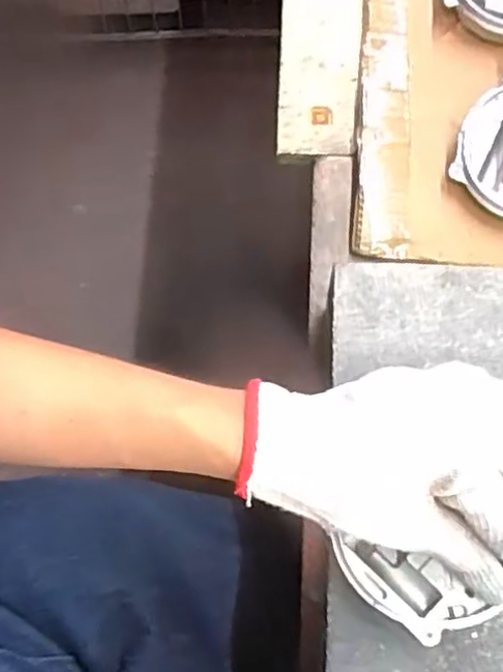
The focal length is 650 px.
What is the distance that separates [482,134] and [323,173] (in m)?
0.12

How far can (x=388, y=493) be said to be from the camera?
1.027ft

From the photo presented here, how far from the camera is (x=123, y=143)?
4.760 ft

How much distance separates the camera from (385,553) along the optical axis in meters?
0.35

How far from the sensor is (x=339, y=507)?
1.025 ft

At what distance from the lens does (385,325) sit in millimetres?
413

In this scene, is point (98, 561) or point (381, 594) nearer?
point (381, 594)

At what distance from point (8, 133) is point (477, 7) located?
1187 millimetres

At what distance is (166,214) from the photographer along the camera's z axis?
4.721 ft

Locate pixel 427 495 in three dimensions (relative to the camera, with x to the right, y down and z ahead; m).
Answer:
(0.086, 0.079, 0.313)

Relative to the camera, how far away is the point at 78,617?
43.2 cm

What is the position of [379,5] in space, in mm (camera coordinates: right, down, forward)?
(111, -282, 604)

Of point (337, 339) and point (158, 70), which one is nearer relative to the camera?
point (337, 339)

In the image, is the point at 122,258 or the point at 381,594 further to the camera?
the point at 122,258

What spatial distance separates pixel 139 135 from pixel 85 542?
3.778 feet

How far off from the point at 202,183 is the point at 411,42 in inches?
33.73

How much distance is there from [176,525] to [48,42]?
1268 millimetres

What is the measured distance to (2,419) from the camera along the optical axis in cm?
32.5

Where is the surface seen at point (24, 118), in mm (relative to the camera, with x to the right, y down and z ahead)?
(-499, -467, 1485)

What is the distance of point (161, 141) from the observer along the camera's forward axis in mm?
1434

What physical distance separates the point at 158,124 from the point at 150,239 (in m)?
0.24

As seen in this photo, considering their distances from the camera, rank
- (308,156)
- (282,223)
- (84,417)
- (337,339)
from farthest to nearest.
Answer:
(282,223) → (308,156) → (337,339) → (84,417)

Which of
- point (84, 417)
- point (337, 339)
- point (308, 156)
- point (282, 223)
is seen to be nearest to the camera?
point (84, 417)
